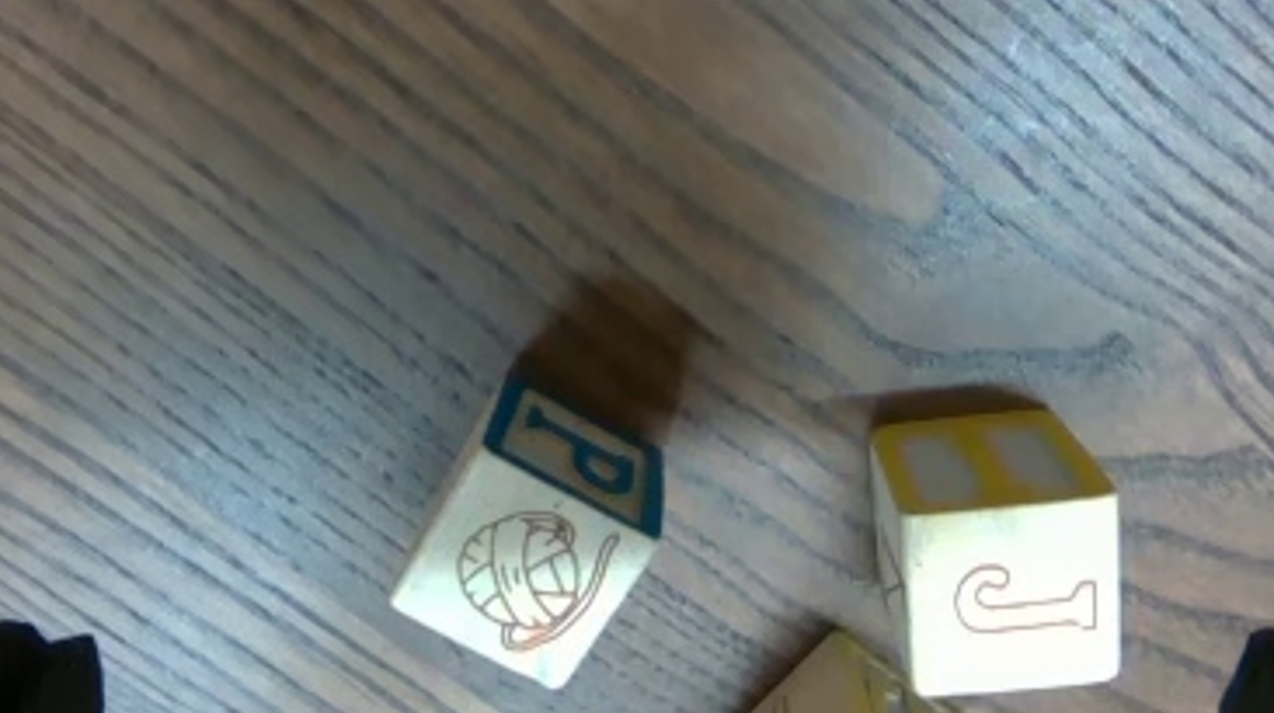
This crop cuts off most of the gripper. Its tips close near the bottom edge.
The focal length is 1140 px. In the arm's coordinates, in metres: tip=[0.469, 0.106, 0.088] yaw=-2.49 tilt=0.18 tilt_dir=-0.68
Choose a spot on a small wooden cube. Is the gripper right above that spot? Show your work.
Small wooden cube: at (544, 530)
Spot straight below the gripper: (632, 342)
Offset right in the picture ~ -0.011 m
Offset up in the picture ~ -0.018 m
Picture right, in the arm's axes = (cos(yaw), sin(yaw)) = (cos(-2.49), sin(-2.49)) = (-0.795, -0.606)
Picture up, in the arm's axes = (-sin(yaw), cos(yaw)) = (0.606, -0.795)
Move = offset right * picture right + offset up * picture up = -0.011 * (-0.795, -0.606) + (-0.018) * (0.606, -0.795) = (-0.002, 0.021) m
Target = tip + move = (0.469, 0.106) + (-0.002, 0.021) = (0.467, 0.127) m
Distance to move = sqrt((-0.002)**2 + 0.021**2) = 0.021 m
Lined up (within 0.02 m)? 0.021 >= 0.02, so no
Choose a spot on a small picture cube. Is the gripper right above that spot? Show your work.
Small picture cube: at (993, 488)
Spot straight below the gripper: (632, 342)
Offset right in the picture ~ 0.053 m
Offset up in the picture ~ -0.011 m
Picture right, in the arm's axes = (cos(yaw), sin(yaw)) = (cos(-2.49), sin(-2.49)) = (-0.795, -0.606)
Picture up, in the arm's axes = (-sin(yaw), cos(yaw)) = (0.606, -0.795)
Move = offset right * picture right + offset up * picture up = 0.053 * (-0.795, -0.606) + (-0.011) * (0.606, -0.795) = (-0.049, -0.023) m
Target = tip + move = (0.469, 0.106) + (-0.049, -0.023) = (0.420, 0.083) m
Distance to move = sqrt((-0.049)**2 + (-0.023)**2) = 0.054 m
Lined up (within 0.02 m)? 0.054 >= 0.02, so no
